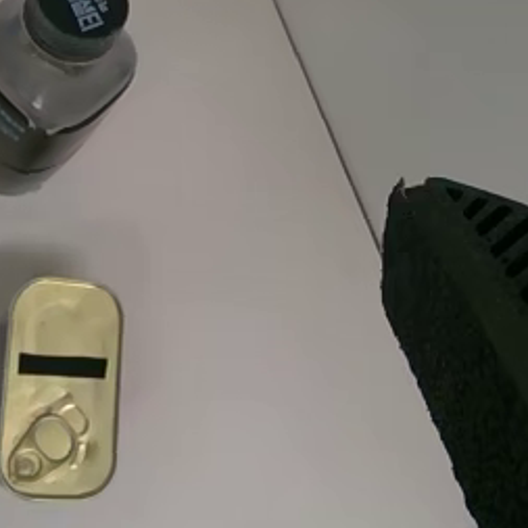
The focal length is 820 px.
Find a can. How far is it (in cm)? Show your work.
Pixel: (53, 414)
Endpoints: (50, 496), (62, 278)
Size in the image = √((62 - 50)² + (496 - 278)²) = 218 px
Real size ≈ 10.0 cm
Distance = focal length × real size / size in the image = 820 × 10.0 / 218 = 37.6 cm
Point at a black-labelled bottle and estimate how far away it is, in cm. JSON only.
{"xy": [49, 59], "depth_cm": 33.3}
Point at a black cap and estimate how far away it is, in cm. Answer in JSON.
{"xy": [76, 5], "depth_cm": 32.1}
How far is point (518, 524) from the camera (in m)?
0.074
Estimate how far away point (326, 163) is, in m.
0.540
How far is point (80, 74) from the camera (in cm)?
33.8
